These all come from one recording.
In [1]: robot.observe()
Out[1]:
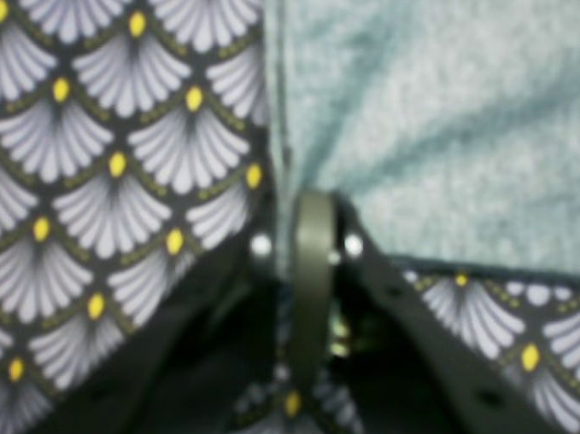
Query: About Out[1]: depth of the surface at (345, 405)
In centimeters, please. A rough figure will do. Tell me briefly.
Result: 12 centimetres.
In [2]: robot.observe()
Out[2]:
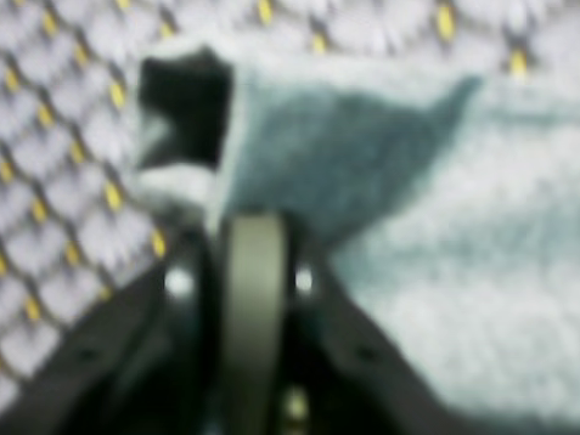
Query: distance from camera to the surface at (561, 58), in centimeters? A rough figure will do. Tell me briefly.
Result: Looks like 19 centimetres.
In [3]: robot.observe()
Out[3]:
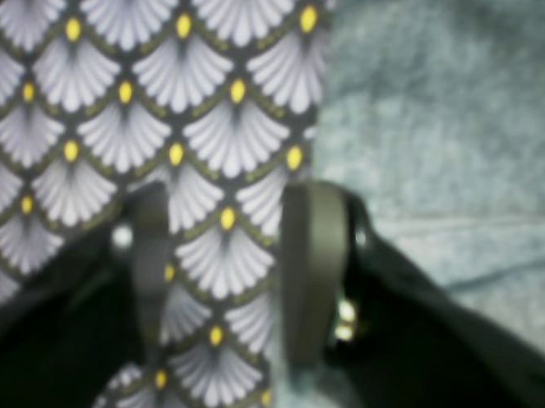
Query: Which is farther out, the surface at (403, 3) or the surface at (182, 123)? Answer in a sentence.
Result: That would be the surface at (182, 123).
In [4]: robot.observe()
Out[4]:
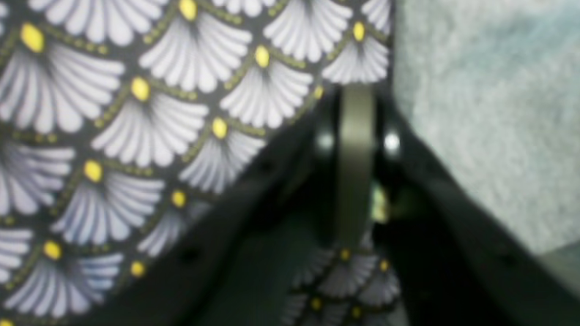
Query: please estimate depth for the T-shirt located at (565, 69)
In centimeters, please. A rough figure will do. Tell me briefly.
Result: Somewhere near 17 centimetres.
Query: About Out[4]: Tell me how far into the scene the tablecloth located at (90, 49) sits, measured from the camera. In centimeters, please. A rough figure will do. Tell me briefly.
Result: Around 12 centimetres.
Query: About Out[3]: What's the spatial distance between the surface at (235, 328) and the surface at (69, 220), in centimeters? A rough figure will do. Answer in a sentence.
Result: I'd say 7 centimetres.
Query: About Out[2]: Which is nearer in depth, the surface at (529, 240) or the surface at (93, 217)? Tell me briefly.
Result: The surface at (529, 240), by the look of it.
